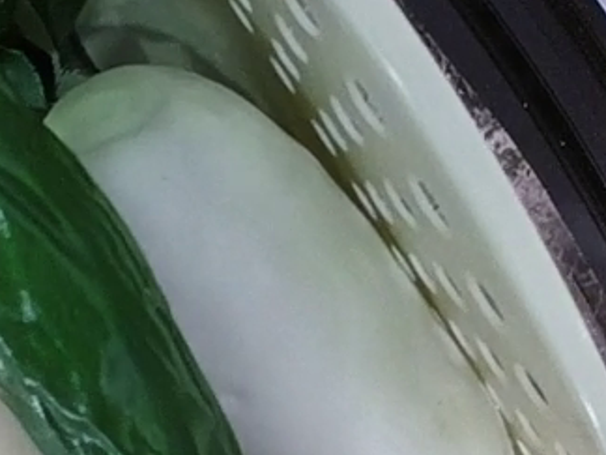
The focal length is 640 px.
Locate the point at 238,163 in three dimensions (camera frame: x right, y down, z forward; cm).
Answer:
(-1.0, -1.0, 9.9)

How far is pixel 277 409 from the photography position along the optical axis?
0.097 meters

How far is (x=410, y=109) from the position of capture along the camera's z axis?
0.067 metres

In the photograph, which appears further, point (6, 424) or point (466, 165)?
point (6, 424)

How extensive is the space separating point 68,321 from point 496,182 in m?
0.046

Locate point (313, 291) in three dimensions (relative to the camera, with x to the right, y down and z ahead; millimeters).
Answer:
(2, 10, 98)

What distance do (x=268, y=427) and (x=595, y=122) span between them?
5.19 inches

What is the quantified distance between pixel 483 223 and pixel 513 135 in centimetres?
10.9

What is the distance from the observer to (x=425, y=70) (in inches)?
2.58

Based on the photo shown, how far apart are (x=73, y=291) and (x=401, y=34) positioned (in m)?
0.043

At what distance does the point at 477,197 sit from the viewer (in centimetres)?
6.8

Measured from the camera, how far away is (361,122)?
8.7 centimetres

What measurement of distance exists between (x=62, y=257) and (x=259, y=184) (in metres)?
0.044

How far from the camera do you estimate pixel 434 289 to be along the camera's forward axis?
108 mm

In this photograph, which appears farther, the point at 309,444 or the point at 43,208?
the point at 309,444

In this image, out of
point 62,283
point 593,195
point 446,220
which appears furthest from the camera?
point 593,195

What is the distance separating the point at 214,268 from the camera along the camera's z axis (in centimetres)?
9.6

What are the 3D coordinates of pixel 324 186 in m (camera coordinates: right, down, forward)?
(0.004, -0.007, 0.109)

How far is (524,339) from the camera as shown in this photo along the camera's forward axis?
7.7 cm

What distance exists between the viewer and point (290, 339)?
97 mm

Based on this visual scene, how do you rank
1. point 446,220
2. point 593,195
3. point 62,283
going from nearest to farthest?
1. point 62,283
2. point 446,220
3. point 593,195
